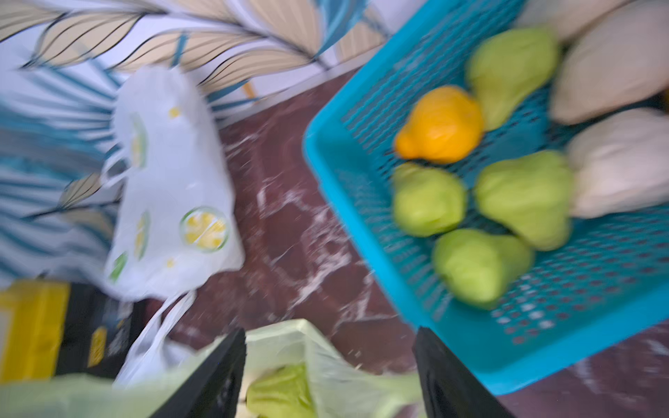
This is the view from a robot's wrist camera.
Operator: is pixel (x=506, y=341) more distant from the lens than pixel (x=455, y=134)
(Y/N)
Robot: N
Operator: Estimate, in the real 3D scene, the distance from pixel (x=102, y=362) to pixel (x=455, y=134). I need it in millimetres. Just the number.
Robot: 665
Operator: Next, the distance between pixel (x=506, y=341) and pixel (x=215, y=185). I need it in millimetres. Just the number.
Robot: 363
Operator: Measured from the camera, is pixel (x=497, y=354) farther than pixel (x=300, y=124)? (Y/N)
Robot: N
Operator: What depth would a depth sensor at the camera report for pixel (x=543, y=207) (millimetres)? Just the number.
Robot: 196
Operator: Which object, pixel (x=215, y=185) or pixel (x=102, y=362), has more distance to the camera?
Robot: pixel (x=102, y=362)
